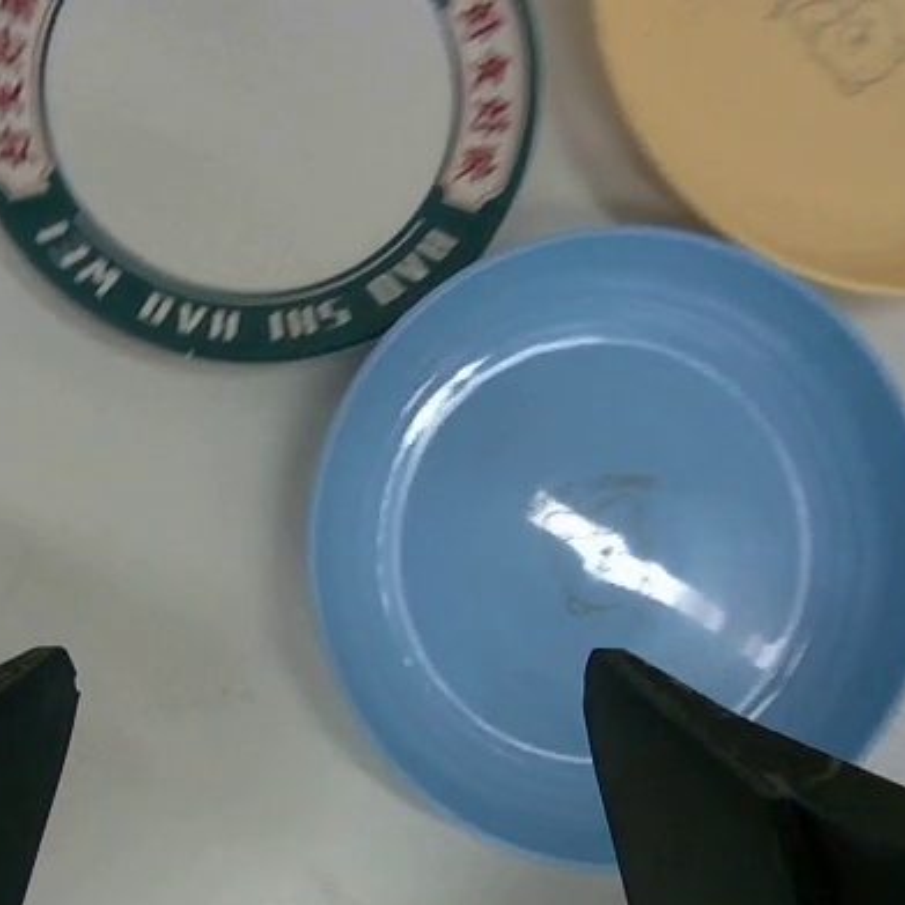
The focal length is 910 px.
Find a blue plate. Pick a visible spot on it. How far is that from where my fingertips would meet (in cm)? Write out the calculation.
Where the fingertips would meet: at (340, 667), depth ≈ 14.9 cm
Blue plate: at (626, 438), depth ≈ 29.9 cm
Forward = object depth - fingertip depth = 29.9 - 14.9 = 15.0 cm
Right of the fingertips ≈ 8.9 cm
Down from the fingertips ≈ -5.9 cm
Total distance = √(forward² + right² + down²) = √(15.0² + 8.9² + (-5.9)²) = 18.4 cm
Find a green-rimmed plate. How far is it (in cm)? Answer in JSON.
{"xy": [227, 133], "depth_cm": 28.7}
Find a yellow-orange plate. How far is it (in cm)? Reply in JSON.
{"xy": [887, 144], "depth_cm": 30.1}
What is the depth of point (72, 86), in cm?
28.2
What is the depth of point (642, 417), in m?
0.299
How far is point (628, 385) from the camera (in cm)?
29.9
